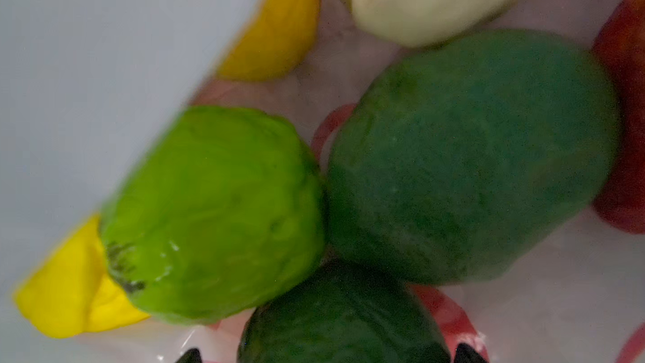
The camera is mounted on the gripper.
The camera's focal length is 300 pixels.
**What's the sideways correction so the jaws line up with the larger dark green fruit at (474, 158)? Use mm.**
right by 36 millimeters

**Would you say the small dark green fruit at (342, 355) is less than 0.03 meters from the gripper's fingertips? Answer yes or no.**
yes

